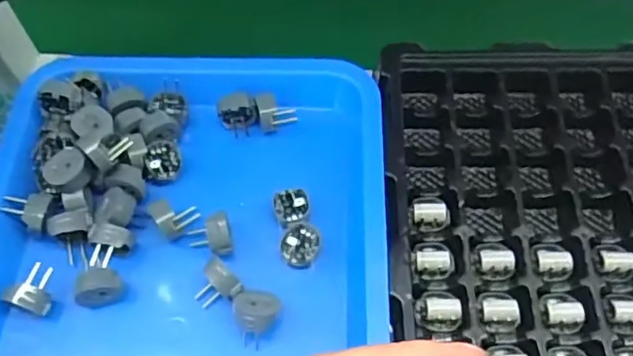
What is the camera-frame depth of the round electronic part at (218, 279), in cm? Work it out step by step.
Edge pixels: (195, 299), (231, 270)
Physical size parallel to the image plane ~ 2.9 cm
Apparent size = sqrt((231 - 195)**2 + (299 - 270)**2) = 46 px
Focal length ~ 590 px
Distance from the camera = focal length * physical size / apparent size = 590 * 2.9 / 46 = 37.2 cm
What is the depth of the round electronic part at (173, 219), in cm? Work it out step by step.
Edge pixels: (158, 199), (183, 235)
Physical size parallel to the image plane ~ 2.9 cm
Apparent size = sqrt((183 - 158)**2 + (235 - 199)**2) = 44 px
Distance from the camera = focal length * physical size / apparent size = 590 * 2.9 / 44 = 38.9 cm
